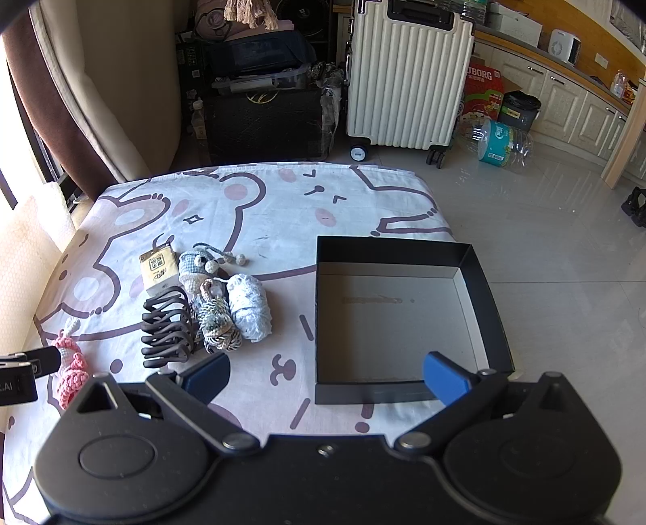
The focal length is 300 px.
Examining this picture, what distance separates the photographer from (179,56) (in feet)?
2.550

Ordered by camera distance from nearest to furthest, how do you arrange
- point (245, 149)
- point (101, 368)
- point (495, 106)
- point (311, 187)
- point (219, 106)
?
1. point (101, 368)
2. point (311, 187)
3. point (219, 106)
4. point (245, 149)
5. point (495, 106)

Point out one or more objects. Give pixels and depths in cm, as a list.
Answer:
- grey crochet doll [198, 265]: 34.3 cm
- tissue pack [160, 273]: 35.6 cm
- black box [479, 283]: 33.1 cm
- white suitcase [408, 77]: 69.8 cm

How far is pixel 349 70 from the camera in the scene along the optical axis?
705 millimetres

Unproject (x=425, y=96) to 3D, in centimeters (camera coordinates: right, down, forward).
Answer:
(28.5, -54.6, 74.0)

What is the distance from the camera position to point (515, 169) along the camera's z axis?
95.5 centimetres

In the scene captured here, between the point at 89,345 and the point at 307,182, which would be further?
the point at 307,182

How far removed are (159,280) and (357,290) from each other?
26.0cm

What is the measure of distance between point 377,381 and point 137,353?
29.0 centimetres

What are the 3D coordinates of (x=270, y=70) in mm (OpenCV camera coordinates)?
(-178, -633, 734)

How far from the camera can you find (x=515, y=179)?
0.940m

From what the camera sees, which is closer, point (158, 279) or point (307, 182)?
point (158, 279)

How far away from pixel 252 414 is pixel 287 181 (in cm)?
40.0

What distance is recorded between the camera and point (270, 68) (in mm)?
732

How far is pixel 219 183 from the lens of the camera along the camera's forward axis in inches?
20.45

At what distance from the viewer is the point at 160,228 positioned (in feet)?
1.470

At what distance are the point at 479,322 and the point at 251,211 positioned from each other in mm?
380

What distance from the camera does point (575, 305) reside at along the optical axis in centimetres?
59.9
